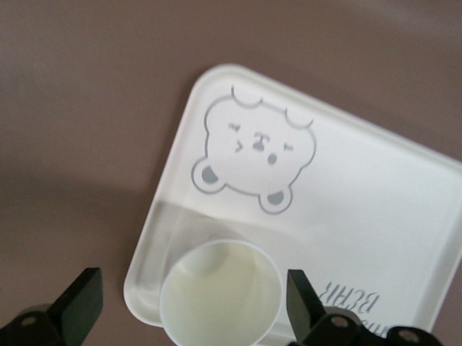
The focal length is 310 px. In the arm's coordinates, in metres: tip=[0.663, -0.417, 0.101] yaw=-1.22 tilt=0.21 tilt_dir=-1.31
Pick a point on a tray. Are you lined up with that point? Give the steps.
Tray: pixel (350, 204)
Where the gripper would land: (177, 232)
Offset right in the picture: about 0.160 m
Offset up in the picture: about 0.012 m
Picture right, in the arm's axes = (cos(yaw), sin(yaw)) = (cos(-1.22), sin(-1.22)) = (0.344, -0.939)
Picture up, in the arm's axes = (-sin(yaw), cos(yaw)) = (0.939, 0.344)
Move = offset right * picture right + offset up * picture up = 0.160 * (0.344, -0.939) + 0.012 * (0.939, 0.344) = (0.066, -0.146) m
New position = tip + move = (0.663, -0.417) + (0.066, -0.146) = (0.729, -0.563) m
Length of the move = sqrt(0.066^2 + (-0.146)^2) = 0.160 m
Lined up (within 0.02 m)? 0.160 >= 0.02, so no
